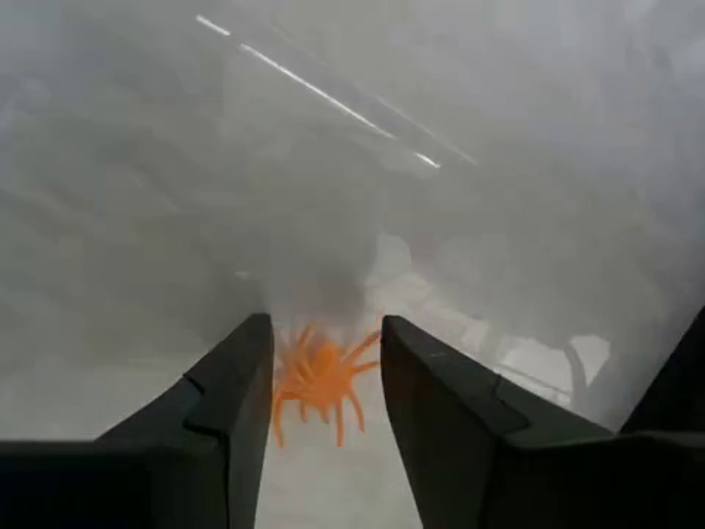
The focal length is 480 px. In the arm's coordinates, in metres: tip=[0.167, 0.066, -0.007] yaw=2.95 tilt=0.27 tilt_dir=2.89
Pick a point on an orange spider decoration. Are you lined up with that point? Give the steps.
Orange spider decoration: pixel (315, 382)
Where the gripper would land: (330, 334)
Error right in the image ≈ -0.004 m
Error up in the image ≈ -0.013 m
Image right, in the arm's axes = (cos(yaw), sin(yaw)) = (cos(2.95), sin(2.95)) = (-0.982, 0.190)
Image up, in the arm's axes = (-sin(yaw), cos(yaw)) = (-0.190, -0.982)
Move = error right × image right + error up × image up = -0.004 × (-0.982, 0.190) + (-0.013) × (-0.190, -0.982) = (0.006, 0.012) m
Target = tip + move = (0.167, 0.066) + (0.006, 0.012) = (0.173, 0.078) m
Distance to move = √(0.006² + 0.012²) = 0.013 m
Lined up (within 0.02 m)? 0.013 < 0.02, so yes
